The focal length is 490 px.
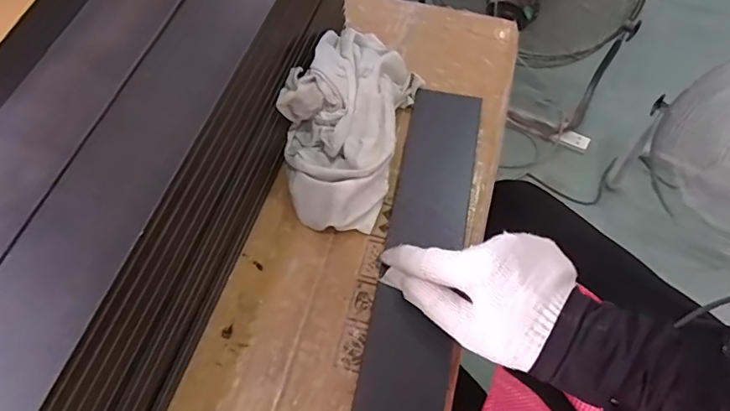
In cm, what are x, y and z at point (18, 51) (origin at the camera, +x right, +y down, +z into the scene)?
(-34.4, -15.3, 48.9)

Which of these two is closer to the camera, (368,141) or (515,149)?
(368,141)

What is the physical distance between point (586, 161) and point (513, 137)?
199 millimetres

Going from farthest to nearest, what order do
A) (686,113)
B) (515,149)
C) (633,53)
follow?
(633,53), (515,149), (686,113)

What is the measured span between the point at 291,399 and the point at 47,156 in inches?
8.63

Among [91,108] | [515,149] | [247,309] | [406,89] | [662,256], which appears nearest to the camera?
[91,108]

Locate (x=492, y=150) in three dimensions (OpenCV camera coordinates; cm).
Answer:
(11.6, -5.0, 44.9)

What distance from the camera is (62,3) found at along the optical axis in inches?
20.18

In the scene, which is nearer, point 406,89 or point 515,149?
point 406,89

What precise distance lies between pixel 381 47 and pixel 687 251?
1045 mm

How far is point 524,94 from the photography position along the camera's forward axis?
4.623 ft

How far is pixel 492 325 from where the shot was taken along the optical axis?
31.2 cm

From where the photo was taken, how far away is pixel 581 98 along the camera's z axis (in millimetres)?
1408

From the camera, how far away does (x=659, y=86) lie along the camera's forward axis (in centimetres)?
165.9

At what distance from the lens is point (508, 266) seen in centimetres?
31.1

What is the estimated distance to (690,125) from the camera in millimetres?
1056

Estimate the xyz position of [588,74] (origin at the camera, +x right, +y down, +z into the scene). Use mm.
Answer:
(612, -359, 1350)

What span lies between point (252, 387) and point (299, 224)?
5.17 inches

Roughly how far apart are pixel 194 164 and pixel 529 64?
1.268 metres

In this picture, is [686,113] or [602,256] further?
[686,113]

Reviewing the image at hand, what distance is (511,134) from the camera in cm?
135.0

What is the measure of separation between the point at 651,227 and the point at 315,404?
1125 mm

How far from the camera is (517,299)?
1.008 feet
